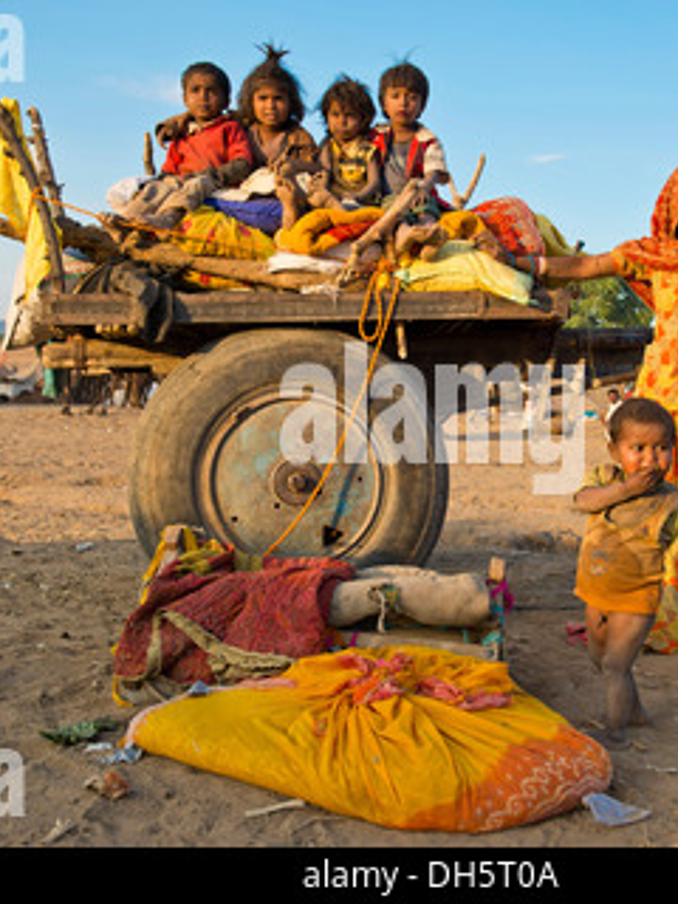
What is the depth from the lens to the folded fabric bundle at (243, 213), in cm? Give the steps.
Opposite edges: (209, 198), (281, 227)
Actual span across the line of sight ≈ 38.4 cm
Span in pixels = √((281 - 209)² + (227 - 198)²) = 78 px
Focal length ≈ 900 px
Depth = focal length · actual span / span in pixels = 900 · 38.4 / 78 = 443.1 cm
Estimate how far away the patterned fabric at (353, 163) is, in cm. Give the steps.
Opposite edges: (353, 139), (353, 194)
Actual span across the line of sight ≈ 29.0 cm
Span in pixels = 194 - 139 = 55 px
Depth = focal length · actual span / span in pixels = 900 · 29.0 / 55 = 474.5 cm
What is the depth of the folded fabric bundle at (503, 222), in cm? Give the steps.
Opposite edges: (492, 199), (540, 255)
Actual span across the line of sight ≈ 36.3 cm
Span in pixels = √((540 - 492)² + (255 - 199)²) = 74 px
Depth = focal length · actual span / span in pixels = 900 · 36.3 / 74 = 441.5 cm
